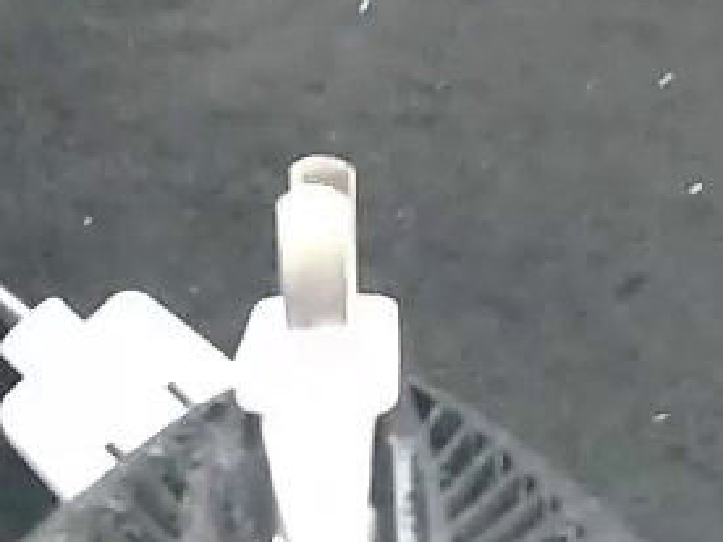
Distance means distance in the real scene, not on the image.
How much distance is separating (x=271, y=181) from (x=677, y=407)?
8.2cm

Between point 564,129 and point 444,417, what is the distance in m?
0.110

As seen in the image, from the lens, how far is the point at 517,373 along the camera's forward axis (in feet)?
0.671

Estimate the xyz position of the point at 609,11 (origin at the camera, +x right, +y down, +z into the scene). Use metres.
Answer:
(0.048, -0.051, 0.230)

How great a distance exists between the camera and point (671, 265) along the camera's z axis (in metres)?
0.218

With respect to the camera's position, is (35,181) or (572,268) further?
(572,268)

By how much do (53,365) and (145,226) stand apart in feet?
0.107

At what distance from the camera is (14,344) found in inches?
6.85

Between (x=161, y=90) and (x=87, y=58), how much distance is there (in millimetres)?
13

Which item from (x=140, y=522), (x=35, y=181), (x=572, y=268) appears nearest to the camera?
(x=140, y=522)

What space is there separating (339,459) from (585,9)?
13.6cm

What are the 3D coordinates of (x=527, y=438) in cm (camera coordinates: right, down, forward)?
(2.8, 2.9, 20.2)

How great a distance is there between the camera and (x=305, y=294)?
122 mm

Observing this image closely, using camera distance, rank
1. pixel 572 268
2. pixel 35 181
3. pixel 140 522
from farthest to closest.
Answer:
pixel 572 268 > pixel 35 181 > pixel 140 522

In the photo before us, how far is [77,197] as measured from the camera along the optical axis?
194mm

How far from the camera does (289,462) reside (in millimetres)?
121

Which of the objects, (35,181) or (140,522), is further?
(35,181)

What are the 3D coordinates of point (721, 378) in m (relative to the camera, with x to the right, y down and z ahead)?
(0.065, 0.020, 0.214)

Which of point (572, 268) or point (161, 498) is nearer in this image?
point (161, 498)

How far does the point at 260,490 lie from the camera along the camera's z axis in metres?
0.120

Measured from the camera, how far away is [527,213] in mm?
213

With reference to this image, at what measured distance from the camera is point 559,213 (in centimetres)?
21.5
